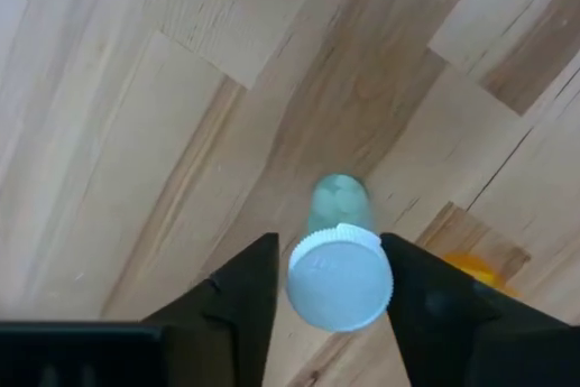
How far away from the viewer does the white cap sit, in cm? Roughly is fine. Digits only. 8
How about the white cap, does it exceed 4 centimetres across? Return a boolean. False
